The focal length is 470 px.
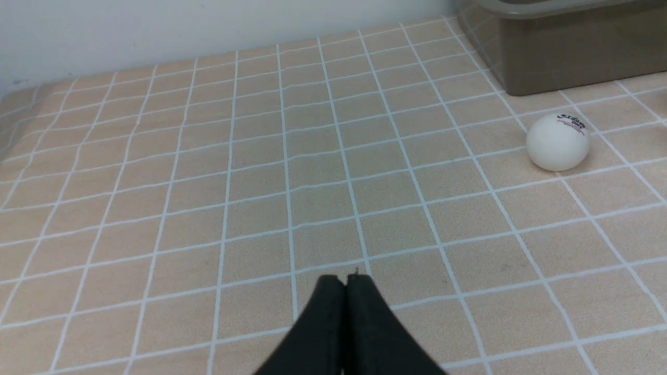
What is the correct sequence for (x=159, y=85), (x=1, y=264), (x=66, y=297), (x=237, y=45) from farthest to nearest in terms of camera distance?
(x=237, y=45)
(x=159, y=85)
(x=1, y=264)
(x=66, y=297)

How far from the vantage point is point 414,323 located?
0.832 ft

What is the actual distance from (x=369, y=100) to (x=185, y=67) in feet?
0.737

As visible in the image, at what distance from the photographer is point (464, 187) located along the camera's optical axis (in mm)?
319

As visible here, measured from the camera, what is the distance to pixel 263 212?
1.088 ft

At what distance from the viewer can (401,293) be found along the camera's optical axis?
0.268 m

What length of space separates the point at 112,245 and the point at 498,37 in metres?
0.318

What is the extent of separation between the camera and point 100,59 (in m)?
0.526

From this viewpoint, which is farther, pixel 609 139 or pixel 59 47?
pixel 59 47

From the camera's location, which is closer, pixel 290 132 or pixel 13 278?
pixel 13 278

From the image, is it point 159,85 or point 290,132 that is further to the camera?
point 159,85

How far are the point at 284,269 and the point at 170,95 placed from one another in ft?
0.872

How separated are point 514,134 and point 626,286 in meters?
0.138

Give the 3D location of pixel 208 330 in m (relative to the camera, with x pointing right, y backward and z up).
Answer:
(-0.072, -0.267, -0.078)

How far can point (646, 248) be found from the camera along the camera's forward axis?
0.266 meters

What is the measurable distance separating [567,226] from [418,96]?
17.1 cm

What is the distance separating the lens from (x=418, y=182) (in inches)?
12.97

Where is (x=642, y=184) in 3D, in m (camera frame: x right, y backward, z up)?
(0.195, -0.299, 0.006)

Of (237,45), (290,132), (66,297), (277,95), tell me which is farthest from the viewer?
(237,45)

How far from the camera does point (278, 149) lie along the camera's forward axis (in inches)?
15.04

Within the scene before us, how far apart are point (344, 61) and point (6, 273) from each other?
13.20 inches

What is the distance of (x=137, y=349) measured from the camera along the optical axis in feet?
0.866

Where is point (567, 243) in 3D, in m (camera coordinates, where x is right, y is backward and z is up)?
(0.136, -0.276, -0.029)
